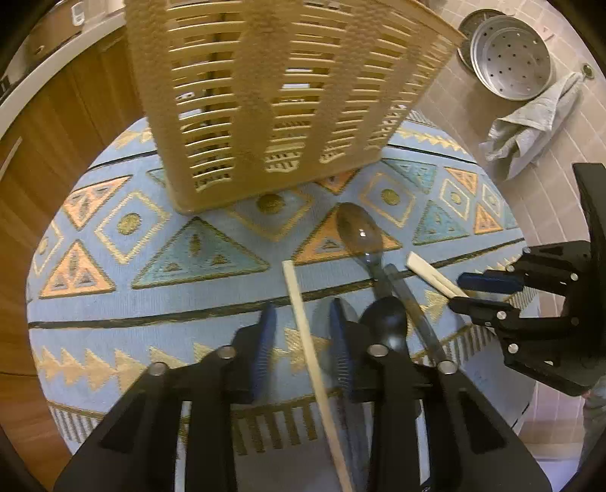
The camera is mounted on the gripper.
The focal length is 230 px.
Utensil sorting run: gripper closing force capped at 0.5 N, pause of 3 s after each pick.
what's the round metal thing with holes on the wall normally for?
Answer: It's normally used to drain or strain food.
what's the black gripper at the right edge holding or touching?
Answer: It appears to have pale, thin sticks at its jaws.
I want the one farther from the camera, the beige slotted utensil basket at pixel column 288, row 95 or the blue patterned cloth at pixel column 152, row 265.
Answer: The blue patterned cloth.
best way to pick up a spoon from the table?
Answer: Grip the handle, lift gently
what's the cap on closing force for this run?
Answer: 0.5 N
